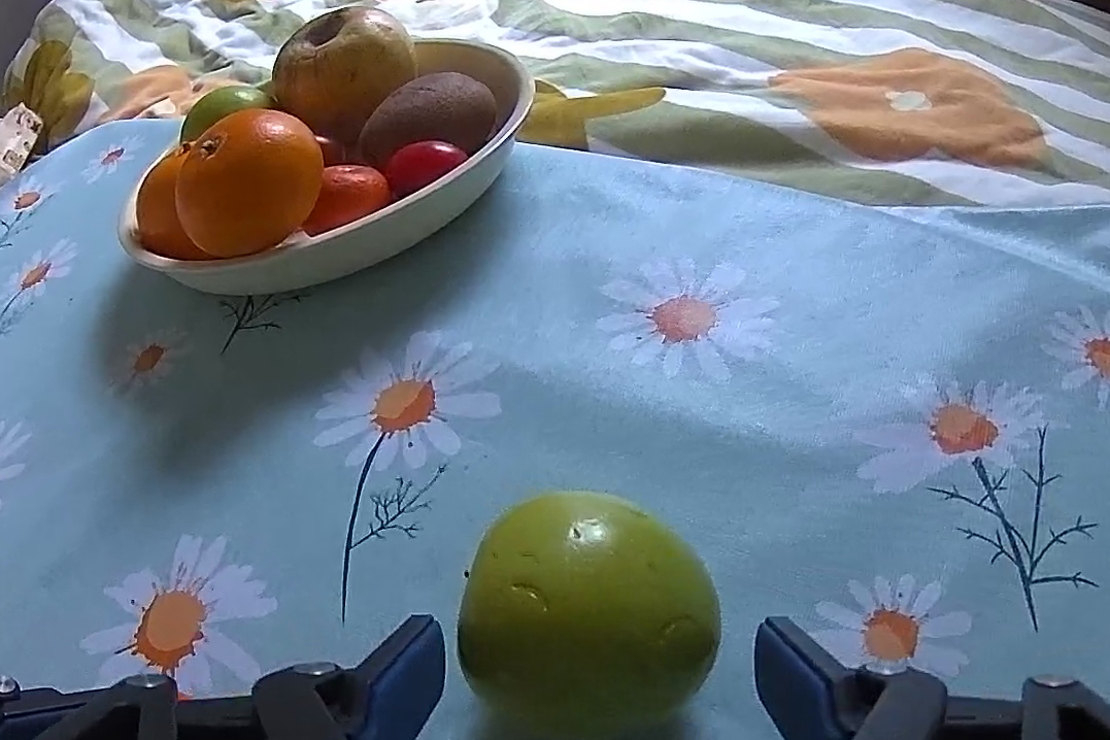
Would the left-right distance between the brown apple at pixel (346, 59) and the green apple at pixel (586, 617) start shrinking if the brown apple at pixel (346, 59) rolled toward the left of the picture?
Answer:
No.
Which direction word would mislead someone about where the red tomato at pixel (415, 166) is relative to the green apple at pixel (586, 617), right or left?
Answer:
Right.
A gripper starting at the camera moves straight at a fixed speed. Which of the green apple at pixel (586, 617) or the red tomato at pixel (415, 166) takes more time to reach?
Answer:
The red tomato.
